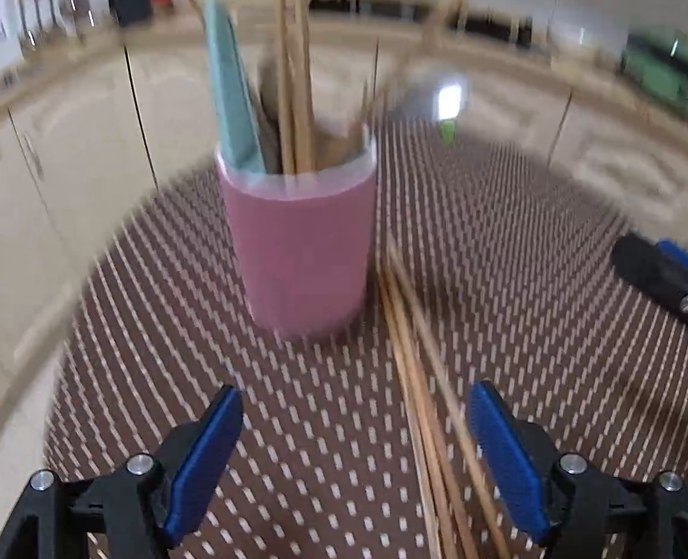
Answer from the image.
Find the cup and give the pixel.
299,245
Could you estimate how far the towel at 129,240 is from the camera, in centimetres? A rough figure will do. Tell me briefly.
The camera can't see the towel from here.
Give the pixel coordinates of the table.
563,275
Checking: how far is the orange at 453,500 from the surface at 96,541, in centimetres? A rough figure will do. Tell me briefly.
I can't see the orange here.
